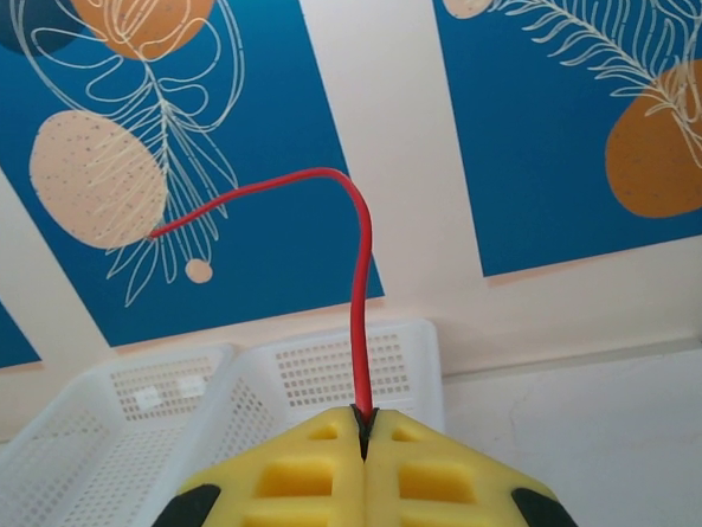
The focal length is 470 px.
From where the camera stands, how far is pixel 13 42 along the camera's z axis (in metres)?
0.505

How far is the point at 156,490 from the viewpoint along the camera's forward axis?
1.413 ft

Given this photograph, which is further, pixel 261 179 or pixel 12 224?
pixel 12 224

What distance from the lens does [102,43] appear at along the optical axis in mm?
494

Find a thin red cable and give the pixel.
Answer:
[359, 281]

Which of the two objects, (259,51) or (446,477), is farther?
(259,51)

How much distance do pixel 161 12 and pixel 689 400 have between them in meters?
0.675

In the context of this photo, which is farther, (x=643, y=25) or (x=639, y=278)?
(x=639, y=278)

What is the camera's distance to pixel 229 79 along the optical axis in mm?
495

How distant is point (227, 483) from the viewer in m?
0.064

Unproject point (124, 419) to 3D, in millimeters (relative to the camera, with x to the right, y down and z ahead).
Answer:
(-339, 234, 695)

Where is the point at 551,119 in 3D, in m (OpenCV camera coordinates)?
(0.206, -0.149, 0.476)

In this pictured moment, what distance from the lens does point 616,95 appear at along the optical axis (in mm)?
459

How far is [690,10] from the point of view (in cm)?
42.1

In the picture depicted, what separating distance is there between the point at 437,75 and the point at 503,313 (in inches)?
11.70

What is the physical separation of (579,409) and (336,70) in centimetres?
44.8

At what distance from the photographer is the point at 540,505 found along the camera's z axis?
59mm

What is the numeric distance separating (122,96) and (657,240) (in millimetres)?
623
